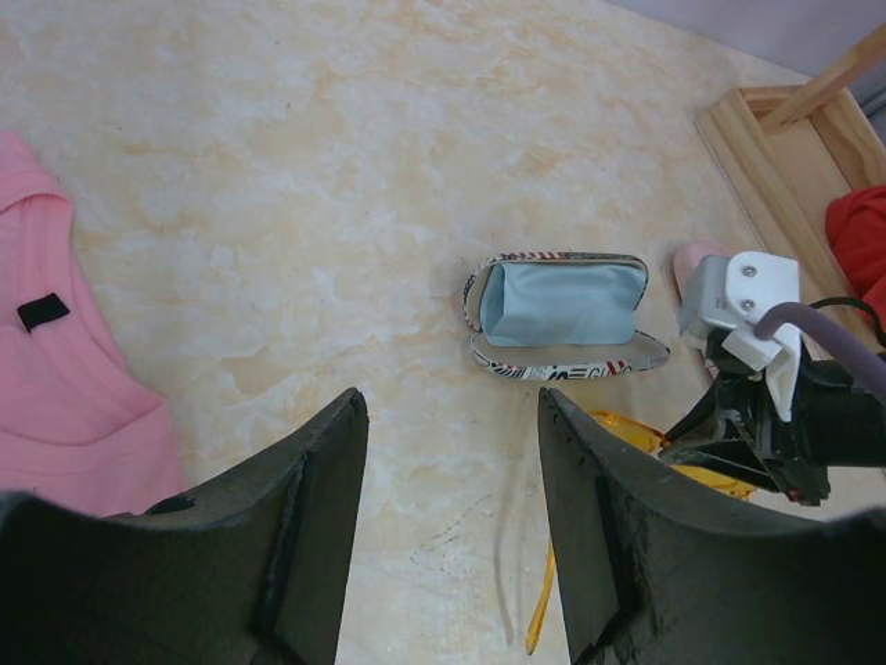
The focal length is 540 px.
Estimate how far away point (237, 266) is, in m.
0.35
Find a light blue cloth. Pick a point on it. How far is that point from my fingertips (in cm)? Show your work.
Where the fingertips would meet: pixel (453, 403), depth ≈ 14.9 cm
Light blue cloth: pixel (536, 304), depth ≈ 38.9 cm
Forward = object depth - fingertip depth = 38.9 - 14.9 = 24.0 cm
Right of the fingertips ≈ 6.1 cm
Down from the fingertips ≈ -4.0 cm
Total distance = √(forward² + right² + down²) = √(24.0² + 6.1² + (-4.0)²) = 25.1 cm
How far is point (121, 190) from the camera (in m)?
0.34
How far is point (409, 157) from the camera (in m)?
0.43
